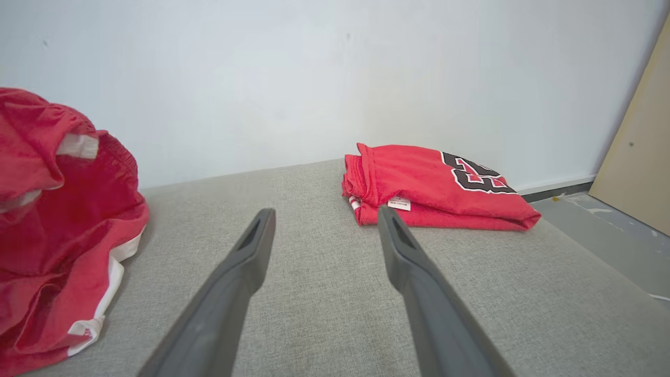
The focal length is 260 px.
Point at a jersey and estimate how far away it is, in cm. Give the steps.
Pixel: (435, 188)
Edge pixels: (342, 183), (513, 189)
Size in the image = sqrt((513 - 342)^2 + (189 - 183)^2) = 171 px
Physical size: about 20.6 cm
Depth = focal length * physical size / size in the image = 260 * 20.6 / 171 = 31.3 cm
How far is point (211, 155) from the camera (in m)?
0.584
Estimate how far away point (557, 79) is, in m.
0.671
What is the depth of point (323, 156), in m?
0.640
